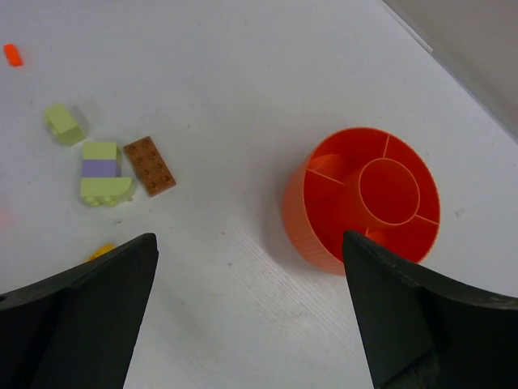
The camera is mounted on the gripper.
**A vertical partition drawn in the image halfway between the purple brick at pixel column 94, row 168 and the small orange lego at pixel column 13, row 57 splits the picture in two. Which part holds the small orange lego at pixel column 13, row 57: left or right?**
left

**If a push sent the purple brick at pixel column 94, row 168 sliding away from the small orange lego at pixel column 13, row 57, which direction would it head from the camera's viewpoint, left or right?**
right

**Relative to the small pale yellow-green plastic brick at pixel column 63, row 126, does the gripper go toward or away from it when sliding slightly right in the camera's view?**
away from

